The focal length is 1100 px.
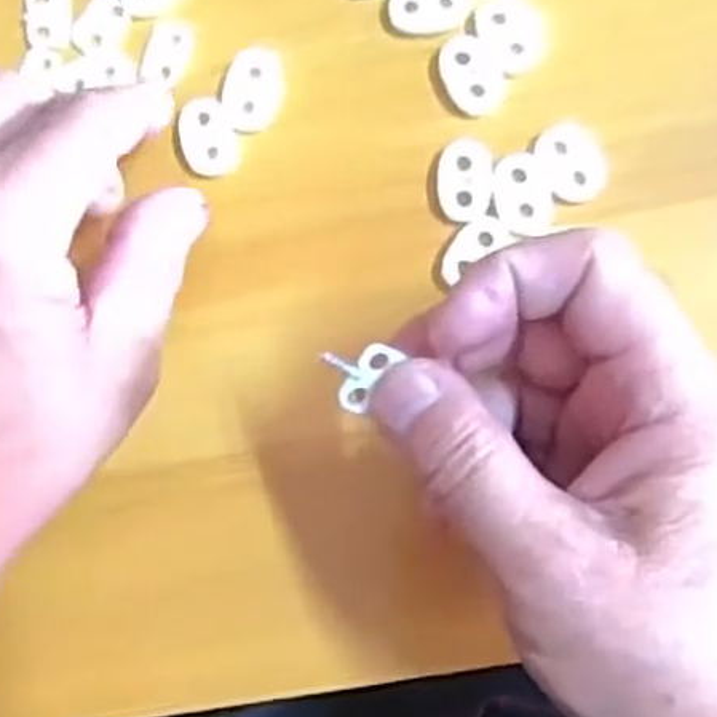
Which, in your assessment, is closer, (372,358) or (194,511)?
(372,358)

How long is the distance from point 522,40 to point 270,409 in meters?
0.129

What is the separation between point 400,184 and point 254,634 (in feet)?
0.465

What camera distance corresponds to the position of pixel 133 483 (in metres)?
0.328

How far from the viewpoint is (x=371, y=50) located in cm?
33.0

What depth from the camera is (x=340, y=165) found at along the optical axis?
1.085 ft

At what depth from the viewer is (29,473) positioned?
10.05 inches

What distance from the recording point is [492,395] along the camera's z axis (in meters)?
0.284

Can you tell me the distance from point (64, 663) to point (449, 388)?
0.156m

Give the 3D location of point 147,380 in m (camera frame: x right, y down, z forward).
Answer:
(-0.054, 0.006, 0.281)

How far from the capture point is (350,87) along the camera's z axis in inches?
13.03

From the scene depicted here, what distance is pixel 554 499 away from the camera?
245mm

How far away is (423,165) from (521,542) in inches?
5.17

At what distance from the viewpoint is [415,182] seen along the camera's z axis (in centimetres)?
32.7

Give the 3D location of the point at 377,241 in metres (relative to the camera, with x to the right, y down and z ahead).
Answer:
(0.005, -0.034, 0.328)

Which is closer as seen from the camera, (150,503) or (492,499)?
(492,499)

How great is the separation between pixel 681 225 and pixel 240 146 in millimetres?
131

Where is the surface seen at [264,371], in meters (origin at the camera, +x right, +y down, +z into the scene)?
(-0.028, 0.004, 0.328)

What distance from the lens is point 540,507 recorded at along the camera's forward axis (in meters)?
0.243

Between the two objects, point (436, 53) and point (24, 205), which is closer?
point (24, 205)

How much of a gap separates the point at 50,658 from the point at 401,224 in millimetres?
167
